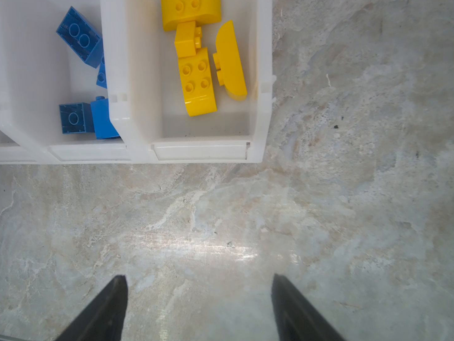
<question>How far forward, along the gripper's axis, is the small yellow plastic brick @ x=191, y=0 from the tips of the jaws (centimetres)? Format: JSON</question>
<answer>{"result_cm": 19}</answer>
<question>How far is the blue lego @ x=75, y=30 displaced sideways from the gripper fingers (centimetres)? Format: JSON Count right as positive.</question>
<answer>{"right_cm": -14}</answer>
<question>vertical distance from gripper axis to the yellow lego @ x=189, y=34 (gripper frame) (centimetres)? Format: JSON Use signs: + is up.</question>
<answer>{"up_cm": 11}</answer>
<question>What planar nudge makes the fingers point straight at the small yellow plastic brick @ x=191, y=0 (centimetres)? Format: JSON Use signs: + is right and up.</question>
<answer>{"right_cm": -1, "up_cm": 13}</answer>
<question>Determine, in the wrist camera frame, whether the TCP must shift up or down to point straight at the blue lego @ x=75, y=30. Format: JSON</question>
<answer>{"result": "up"}</answer>
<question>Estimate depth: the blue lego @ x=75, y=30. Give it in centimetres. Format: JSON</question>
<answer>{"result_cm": 23}</answer>
